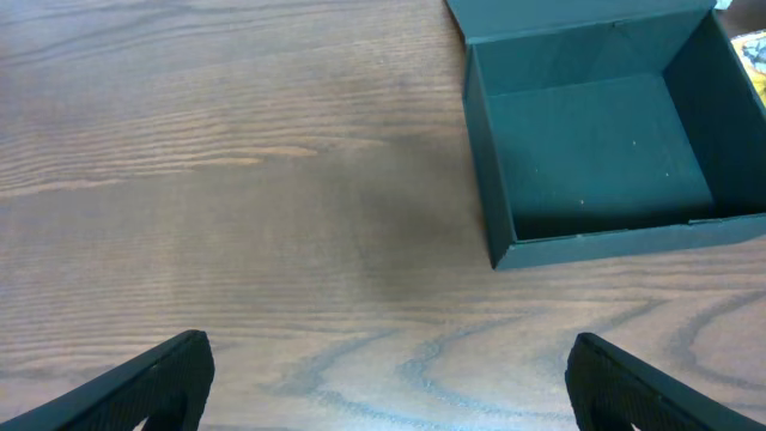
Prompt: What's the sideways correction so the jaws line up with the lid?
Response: Right 4.5 inches

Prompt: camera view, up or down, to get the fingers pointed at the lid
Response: Up

